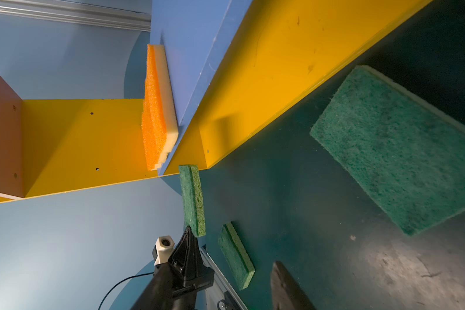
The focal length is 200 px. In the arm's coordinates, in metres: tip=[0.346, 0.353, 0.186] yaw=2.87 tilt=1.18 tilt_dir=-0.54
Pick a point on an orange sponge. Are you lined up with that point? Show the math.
Orange sponge: pixel (160, 128)
Going straight down, the gripper lands at: (391, 210)
Offset right in the image ≈ -0.168 m
Offset up in the image ≈ 0.054 m
Image right, in the arm's axes = (cos(yaw), sin(yaw)) = (cos(2.87), sin(2.87)) = (-0.963, 0.268)
Image up, in the arm's axes = (-sin(yaw), cos(yaw)) = (-0.268, -0.963)
Move = offset right × image right + offset up × image up = -0.168 × (-0.963, 0.268) + 0.054 × (-0.268, -0.963) = (0.147, -0.097) m
Goal = tip + move = (0.346, 0.353) + (0.147, -0.097) = (0.493, 0.256) m
Length of the move = √(0.147² + (-0.097)²) = 0.176 m
Lined up (within 0.02 m)? 0.176 ≥ 0.02, so no
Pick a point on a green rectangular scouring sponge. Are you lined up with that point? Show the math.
Green rectangular scouring sponge: pixel (417, 159)
Going straight down, the gripper lands at: (391, 210)
Offset right in the image ≈ 0.009 m
Offset up in the image ≈ 0.040 m
Image right, in the arm's axes = (cos(yaw), sin(yaw)) = (cos(2.87), sin(2.87)) = (-0.963, 0.268)
Image up, in the arm's axes = (-sin(yaw), cos(yaw)) = (-0.268, -0.963)
Move = offset right × image right + offset up × image up = 0.009 × (-0.963, 0.268) + 0.040 × (-0.268, -0.963) = (-0.019, -0.036) m
Goal = tip + move = (0.346, 0.353) + (-0.019, -0.036) = (0.327, 0.317) m
Length of the move = √((-0.019)² + (-0.036)²) = 0.041 m
Lined up (within 0.02 m)? 0.041 ≥ 0.02, so no
